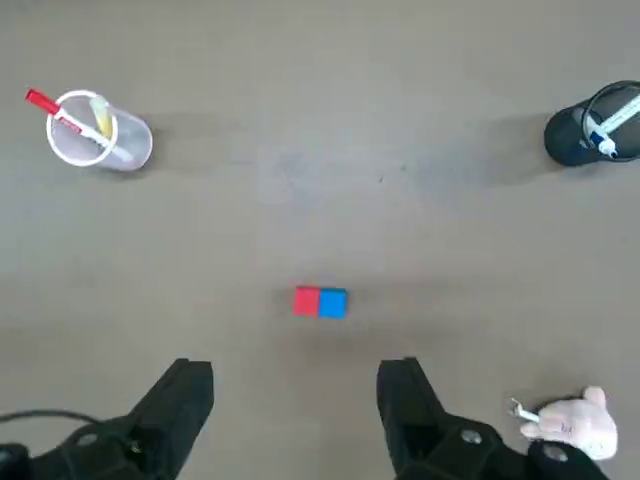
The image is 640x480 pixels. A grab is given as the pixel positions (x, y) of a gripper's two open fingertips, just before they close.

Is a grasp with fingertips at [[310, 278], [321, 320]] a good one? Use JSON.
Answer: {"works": true}

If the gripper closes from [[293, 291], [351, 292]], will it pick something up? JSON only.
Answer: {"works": true}

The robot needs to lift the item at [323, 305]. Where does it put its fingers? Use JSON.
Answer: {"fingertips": [[320, 318], [322, 280]]}

